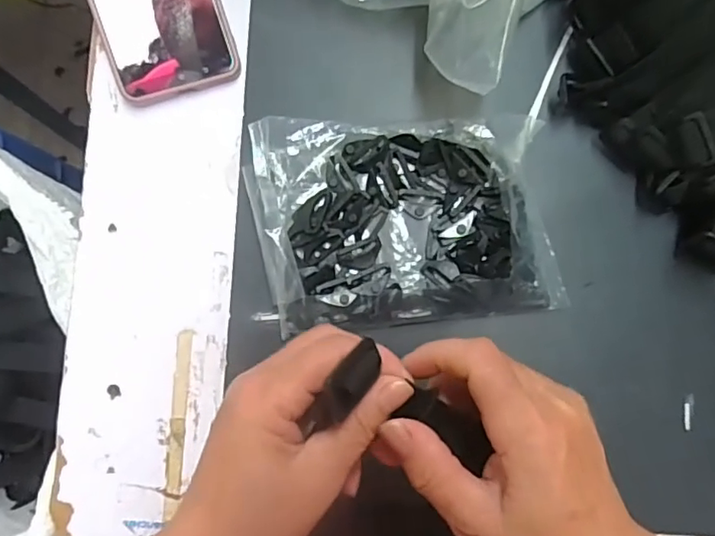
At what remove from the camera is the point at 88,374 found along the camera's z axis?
37.1cm

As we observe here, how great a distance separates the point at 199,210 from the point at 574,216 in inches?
9.80

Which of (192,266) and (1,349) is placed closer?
(192,266)

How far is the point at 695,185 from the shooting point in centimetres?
33.1

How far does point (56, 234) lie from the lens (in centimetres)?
40.9

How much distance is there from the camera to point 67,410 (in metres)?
0.371

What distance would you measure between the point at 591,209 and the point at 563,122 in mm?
62

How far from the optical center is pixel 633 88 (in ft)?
1.094

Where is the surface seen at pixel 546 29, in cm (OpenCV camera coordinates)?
(12.9, -16.3, 37.9)

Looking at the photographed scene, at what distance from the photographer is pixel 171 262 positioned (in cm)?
37.5

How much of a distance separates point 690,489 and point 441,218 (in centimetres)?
24.1

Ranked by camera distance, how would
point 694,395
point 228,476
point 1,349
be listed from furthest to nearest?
point 1,349 > point 694,395 > point 228,476

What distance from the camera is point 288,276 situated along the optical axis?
354 millimetres

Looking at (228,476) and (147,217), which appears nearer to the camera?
(228,476)

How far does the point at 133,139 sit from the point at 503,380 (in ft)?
0.934

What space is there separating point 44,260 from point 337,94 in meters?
0.235

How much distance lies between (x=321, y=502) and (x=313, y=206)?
191mm

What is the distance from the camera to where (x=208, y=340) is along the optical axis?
372mm

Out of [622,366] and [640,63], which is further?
[622,366]

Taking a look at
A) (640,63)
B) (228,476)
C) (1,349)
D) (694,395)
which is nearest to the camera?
(228,476)

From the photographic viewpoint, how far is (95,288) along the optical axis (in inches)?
14.72

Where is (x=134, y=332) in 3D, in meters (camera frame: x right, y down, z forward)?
(-0.143, 0.041, 0.372)

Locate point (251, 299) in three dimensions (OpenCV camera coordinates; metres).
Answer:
(-0.068, 0.021, 0.371)
